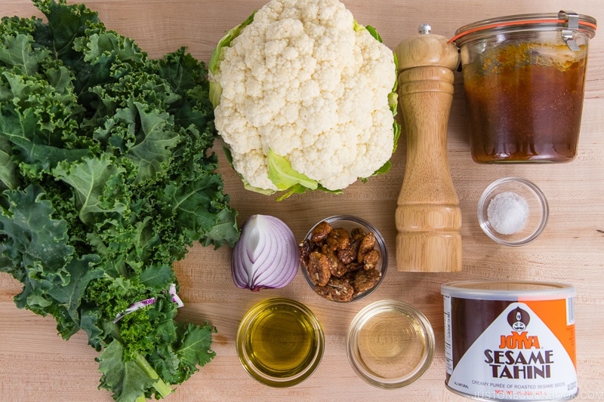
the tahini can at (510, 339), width Maybe 10.2 centimetres.
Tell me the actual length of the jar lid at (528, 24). close to 10.8 centimetres
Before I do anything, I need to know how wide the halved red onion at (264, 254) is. Around 5.4 centimetres across.
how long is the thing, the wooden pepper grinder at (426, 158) Roughly 19.9 centimetres.
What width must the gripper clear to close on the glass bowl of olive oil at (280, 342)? Something like 7.5 centimetres.
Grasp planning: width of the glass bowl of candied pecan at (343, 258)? My estimate is 7.2 centimetres.
